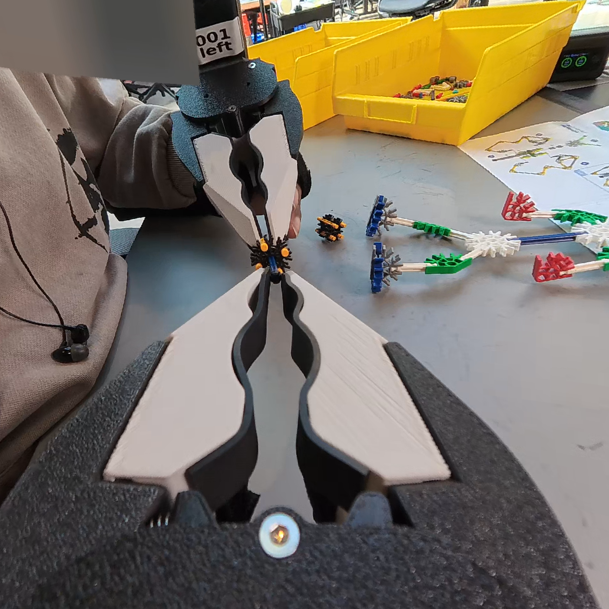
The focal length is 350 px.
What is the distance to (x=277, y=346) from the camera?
0.828 ft

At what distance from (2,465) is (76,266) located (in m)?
0.15

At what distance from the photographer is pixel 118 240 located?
0.43 meters

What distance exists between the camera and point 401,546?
5.1 cm

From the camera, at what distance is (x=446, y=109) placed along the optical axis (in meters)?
0.43

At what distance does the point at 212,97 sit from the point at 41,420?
0.810 ft

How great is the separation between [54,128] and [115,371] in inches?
8.59

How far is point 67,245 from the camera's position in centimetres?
27.0

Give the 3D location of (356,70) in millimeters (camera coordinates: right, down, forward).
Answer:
(76, -355, 544)

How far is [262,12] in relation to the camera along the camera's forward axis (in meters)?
2.13

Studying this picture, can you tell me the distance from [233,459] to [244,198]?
18.3 centimetres

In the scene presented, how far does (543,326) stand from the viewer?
242mm

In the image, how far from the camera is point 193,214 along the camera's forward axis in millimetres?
423

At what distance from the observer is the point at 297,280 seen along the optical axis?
0.13 m

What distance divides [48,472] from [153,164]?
1.232 ft

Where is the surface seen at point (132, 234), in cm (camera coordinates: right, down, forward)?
(-22.4, -9.1, 43.8)

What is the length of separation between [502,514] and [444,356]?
0.18 meters

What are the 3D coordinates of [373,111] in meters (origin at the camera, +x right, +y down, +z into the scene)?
(0.094, -0.268, 0.501)
